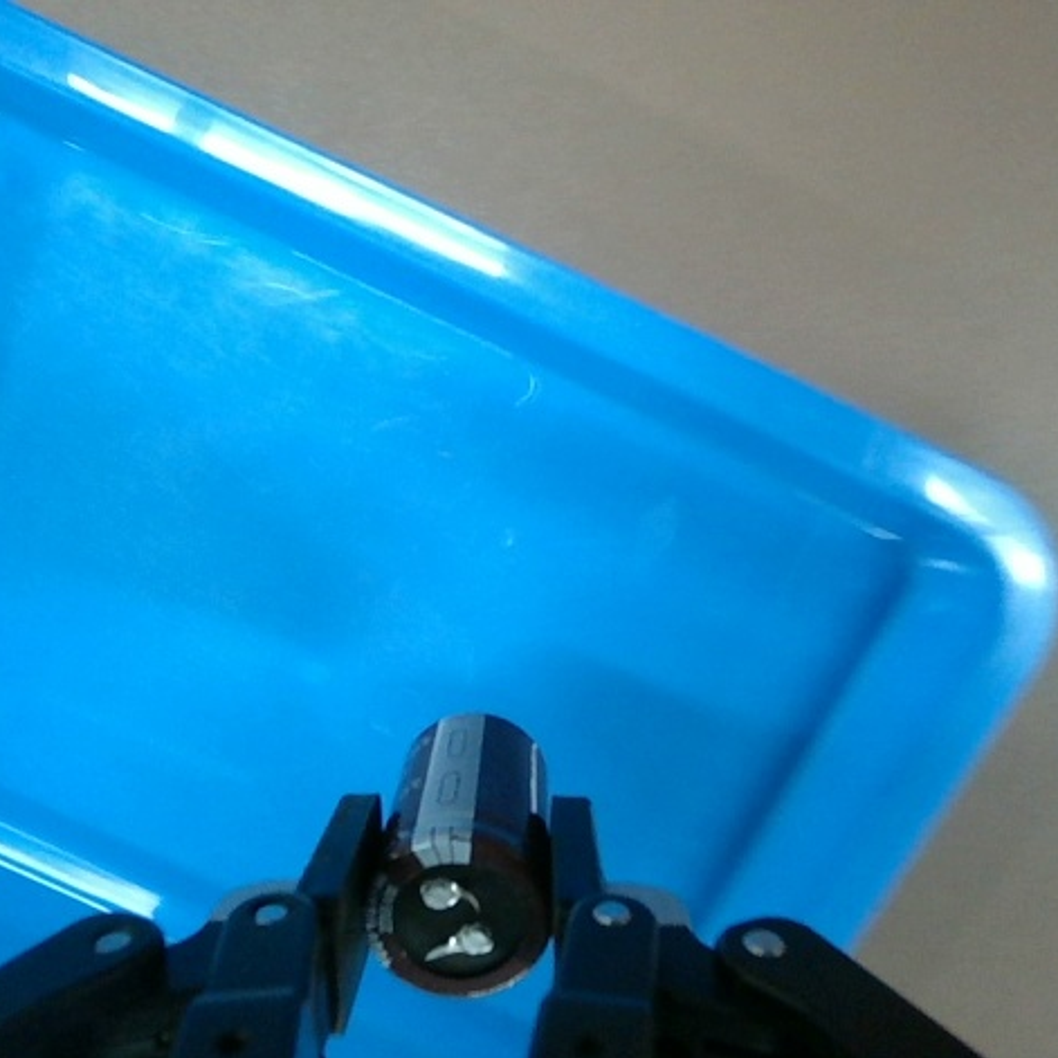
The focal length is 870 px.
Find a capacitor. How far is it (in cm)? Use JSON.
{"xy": [457, 908], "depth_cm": 13.0}
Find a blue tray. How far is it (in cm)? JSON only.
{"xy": [219, 466], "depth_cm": 24.2}
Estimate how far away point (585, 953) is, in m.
0.108
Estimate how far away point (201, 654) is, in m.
0.256
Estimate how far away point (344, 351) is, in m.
0.233
